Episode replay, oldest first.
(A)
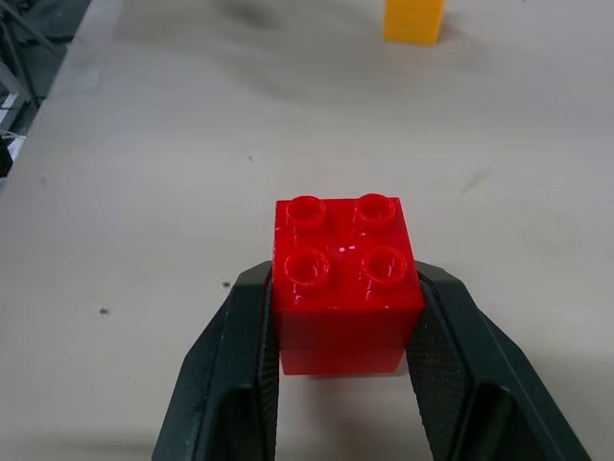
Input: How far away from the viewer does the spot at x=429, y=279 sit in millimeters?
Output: Depth: 78 mm.
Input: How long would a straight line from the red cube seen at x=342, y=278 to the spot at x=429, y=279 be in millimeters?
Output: They're about 18 mm apart.
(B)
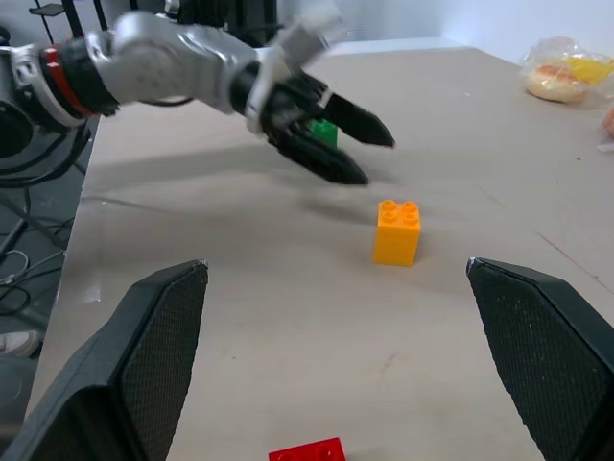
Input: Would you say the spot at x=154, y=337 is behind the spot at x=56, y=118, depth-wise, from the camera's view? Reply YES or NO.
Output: NO
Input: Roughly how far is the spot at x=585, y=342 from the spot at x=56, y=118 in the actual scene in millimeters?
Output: Estimated: 363 mm.
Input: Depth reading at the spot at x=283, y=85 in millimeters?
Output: 296 mm or so.
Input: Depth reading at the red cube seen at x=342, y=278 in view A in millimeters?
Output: It's roughly 77 mm from the lens.
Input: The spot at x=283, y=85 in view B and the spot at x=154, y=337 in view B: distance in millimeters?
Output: approx 264 mm
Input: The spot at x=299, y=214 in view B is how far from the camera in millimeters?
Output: 338 mm from the camera.
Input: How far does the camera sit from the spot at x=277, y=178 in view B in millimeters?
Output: Its depth is about 384 mm.
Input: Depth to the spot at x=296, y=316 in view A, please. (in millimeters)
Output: Maybe 75 mm.
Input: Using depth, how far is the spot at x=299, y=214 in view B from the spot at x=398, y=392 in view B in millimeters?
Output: Estimated: 174 mm.
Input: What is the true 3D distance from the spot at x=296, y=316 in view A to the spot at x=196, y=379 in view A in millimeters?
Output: They're about 23 mm apart.
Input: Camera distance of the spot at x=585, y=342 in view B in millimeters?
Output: Somewhere near 63 mm.
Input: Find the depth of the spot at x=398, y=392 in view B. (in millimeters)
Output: Close to 210 mm.
